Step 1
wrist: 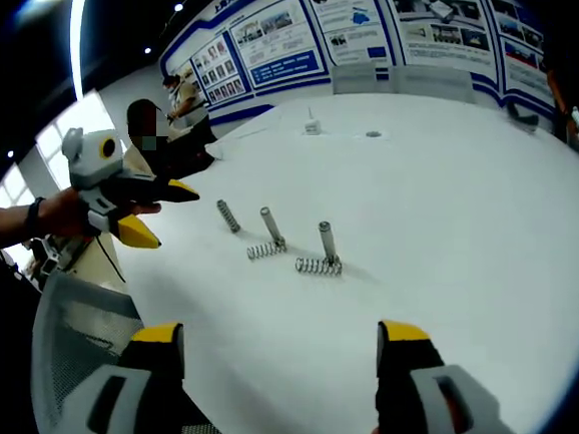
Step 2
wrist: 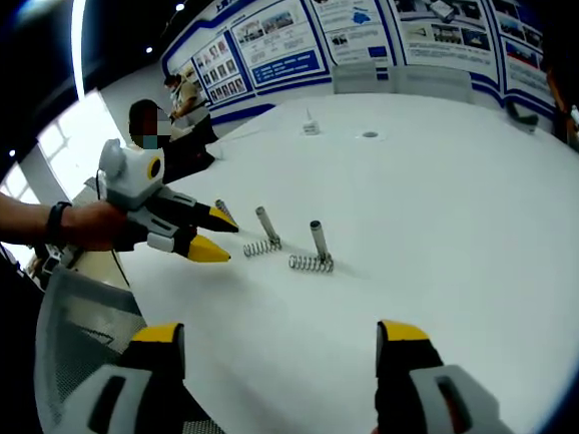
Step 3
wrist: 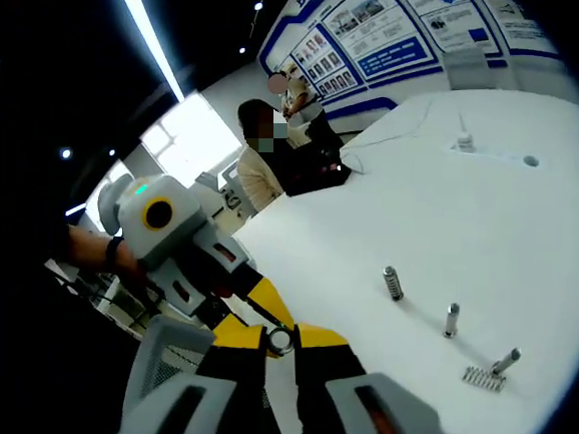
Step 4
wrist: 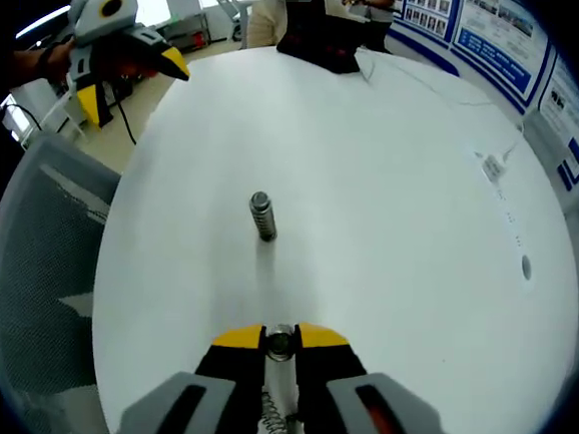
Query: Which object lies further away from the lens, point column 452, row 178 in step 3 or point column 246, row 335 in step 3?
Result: Farther: point column 452, row 178 in step 3
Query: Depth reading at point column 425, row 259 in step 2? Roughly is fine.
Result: The depth is 20 centimetres.
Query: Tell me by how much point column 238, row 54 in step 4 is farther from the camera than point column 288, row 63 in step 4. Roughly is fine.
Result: Something like 6 centimetres.
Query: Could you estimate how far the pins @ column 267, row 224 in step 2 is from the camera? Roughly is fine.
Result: The depth is 27 centimetres.
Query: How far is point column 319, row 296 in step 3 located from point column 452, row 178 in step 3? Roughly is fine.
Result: approx 33 centimetres
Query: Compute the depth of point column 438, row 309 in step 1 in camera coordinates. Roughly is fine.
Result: 15 centimetres from the camera.
